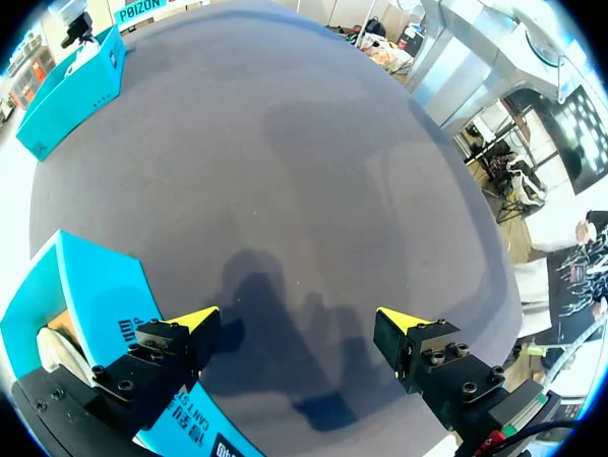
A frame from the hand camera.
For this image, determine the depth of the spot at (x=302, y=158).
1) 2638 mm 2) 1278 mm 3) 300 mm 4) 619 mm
3
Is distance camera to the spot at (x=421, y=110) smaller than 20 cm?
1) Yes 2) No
2
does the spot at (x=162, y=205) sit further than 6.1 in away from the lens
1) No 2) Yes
2
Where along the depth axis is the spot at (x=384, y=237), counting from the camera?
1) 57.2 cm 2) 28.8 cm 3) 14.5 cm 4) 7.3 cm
2
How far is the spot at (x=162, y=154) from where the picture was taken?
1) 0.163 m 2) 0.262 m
2
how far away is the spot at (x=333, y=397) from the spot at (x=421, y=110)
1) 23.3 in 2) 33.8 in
1
